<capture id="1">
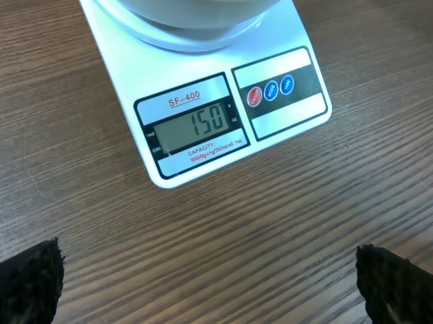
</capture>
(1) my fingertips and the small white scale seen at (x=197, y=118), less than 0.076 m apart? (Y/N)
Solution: N.
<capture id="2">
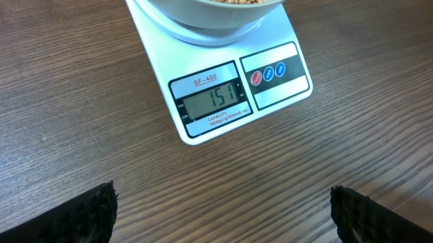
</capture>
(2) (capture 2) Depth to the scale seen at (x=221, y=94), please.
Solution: 0.22 m, roughly.
